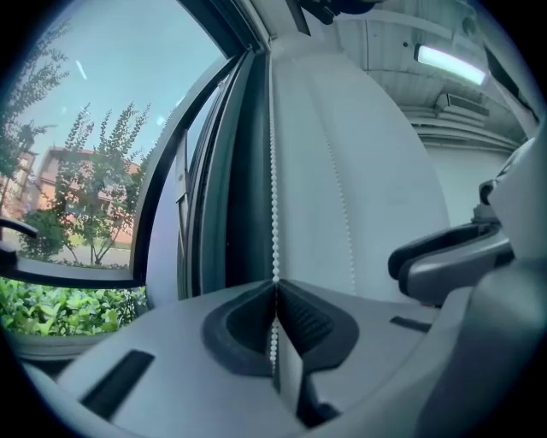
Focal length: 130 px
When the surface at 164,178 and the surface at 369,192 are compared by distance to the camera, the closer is the surface at 369,192.
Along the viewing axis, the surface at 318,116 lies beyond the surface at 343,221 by 0.037 m.
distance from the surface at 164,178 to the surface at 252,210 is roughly 0.230 m
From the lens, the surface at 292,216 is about 0.166 m away.
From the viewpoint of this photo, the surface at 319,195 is 0.162 m away.
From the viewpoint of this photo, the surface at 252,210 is 0.148 m away.
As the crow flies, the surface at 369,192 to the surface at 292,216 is 0.101 m.
